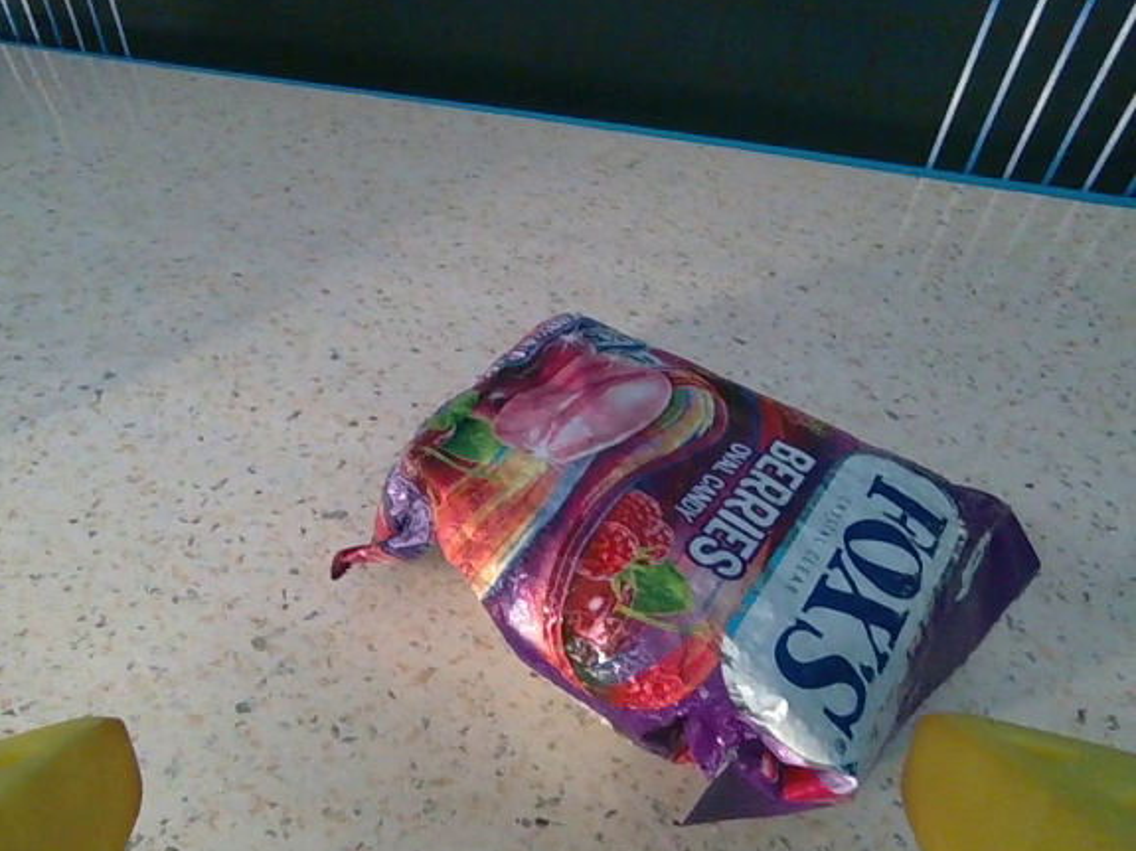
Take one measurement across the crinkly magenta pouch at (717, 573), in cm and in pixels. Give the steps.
Actual size ≈ 12.2 cm
Edge pixels: (459, 395), (913, 708)
Size in the image = √((913 - 459)² + (708 - 395)²) = 551 px
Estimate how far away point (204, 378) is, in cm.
26.7
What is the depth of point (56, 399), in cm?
25.9
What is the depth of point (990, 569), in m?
0.187
